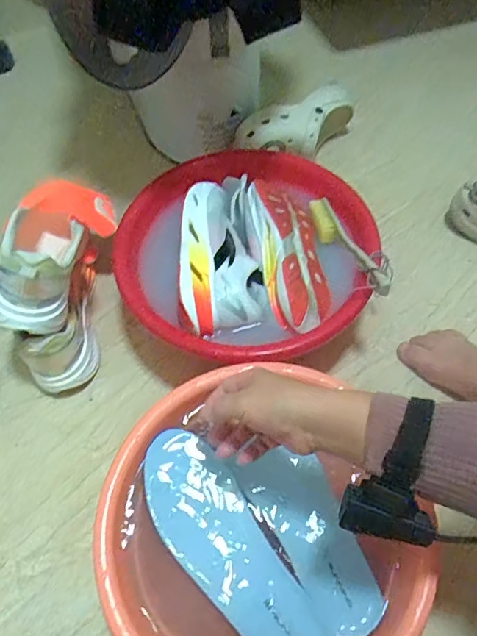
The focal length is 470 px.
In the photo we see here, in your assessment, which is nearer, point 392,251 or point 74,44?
point 74,44

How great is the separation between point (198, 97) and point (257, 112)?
0.107 m

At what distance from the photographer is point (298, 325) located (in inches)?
24.19

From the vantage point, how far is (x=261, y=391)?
40.4 centimetres

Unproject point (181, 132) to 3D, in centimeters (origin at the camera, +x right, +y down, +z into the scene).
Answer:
(-10.5, -34.5, 88.2)

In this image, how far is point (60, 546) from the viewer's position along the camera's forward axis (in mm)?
596

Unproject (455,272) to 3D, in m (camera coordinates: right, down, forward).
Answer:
(0.364, -0.076, 0.780)

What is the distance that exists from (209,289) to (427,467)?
1.176 feet

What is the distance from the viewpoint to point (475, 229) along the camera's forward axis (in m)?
0.780

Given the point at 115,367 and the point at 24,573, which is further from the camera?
the point at 115,367

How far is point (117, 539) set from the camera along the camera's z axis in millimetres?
495

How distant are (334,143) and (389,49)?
32.8cm

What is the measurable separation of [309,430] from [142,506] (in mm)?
232

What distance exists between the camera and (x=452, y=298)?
2.482 feet

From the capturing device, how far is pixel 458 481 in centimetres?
33.5

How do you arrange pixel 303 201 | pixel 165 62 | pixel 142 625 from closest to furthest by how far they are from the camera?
pixel 142 625 < pixel 165 62 < pixel 303 201

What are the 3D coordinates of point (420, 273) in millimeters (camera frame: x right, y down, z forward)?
(306, -74, 783)

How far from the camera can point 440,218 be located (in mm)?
836

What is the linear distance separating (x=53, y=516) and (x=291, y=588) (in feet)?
1.056

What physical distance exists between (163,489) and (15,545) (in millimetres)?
230

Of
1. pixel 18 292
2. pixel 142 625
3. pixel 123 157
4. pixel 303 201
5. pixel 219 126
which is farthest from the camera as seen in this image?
pixel 123 157

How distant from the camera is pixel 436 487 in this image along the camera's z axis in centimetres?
34.5

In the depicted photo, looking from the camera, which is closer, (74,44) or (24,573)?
(24,573)
